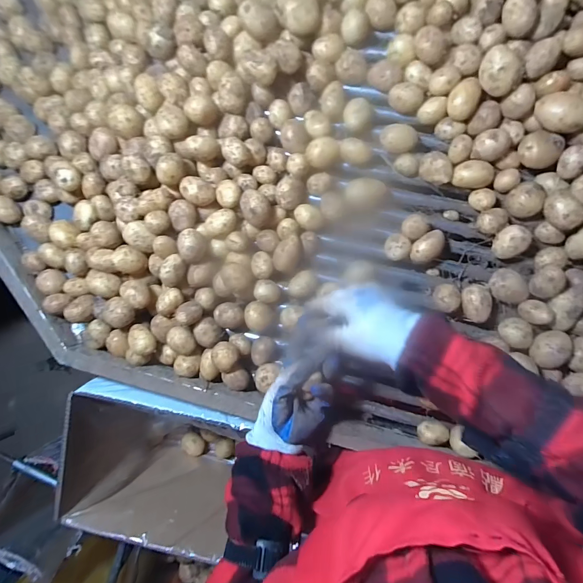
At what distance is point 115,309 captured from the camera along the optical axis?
52.0 centimetres

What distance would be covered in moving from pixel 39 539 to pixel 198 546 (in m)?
0.51

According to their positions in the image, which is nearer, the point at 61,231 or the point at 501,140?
the point at 501,140

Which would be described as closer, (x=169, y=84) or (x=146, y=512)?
(x=169, y=84)

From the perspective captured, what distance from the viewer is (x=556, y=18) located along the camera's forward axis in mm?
430

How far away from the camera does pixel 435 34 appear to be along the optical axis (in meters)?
0.46

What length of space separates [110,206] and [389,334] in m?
0.48

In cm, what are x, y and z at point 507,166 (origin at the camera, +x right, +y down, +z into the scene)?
(31.5, -18.2, 49.0)

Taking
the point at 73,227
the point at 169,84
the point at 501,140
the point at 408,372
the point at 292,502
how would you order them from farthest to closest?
the point at 73,227 → the point at 169,84 → the point at 501,140 → the point at 292,502 → the point at 408,372

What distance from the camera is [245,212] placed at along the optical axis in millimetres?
506

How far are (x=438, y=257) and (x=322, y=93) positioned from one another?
1.025 feet

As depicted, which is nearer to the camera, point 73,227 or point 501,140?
point 501,140

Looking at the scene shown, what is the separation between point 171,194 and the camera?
528 mm

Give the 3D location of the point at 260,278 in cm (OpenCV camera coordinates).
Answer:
(-4.9, -2.1, 52.9)

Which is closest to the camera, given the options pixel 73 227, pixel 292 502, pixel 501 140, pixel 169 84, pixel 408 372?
pixel 408 372

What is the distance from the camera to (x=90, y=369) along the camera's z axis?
54.2 centimetres

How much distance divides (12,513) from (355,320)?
96.4cm

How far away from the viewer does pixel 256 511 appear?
39.8 cm

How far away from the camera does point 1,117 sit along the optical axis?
57.6 centimetres

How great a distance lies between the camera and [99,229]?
0.54m

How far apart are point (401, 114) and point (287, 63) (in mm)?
189

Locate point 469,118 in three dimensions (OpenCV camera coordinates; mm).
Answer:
(254, -248, 480)

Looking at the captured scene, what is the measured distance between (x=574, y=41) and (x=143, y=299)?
0.67 m
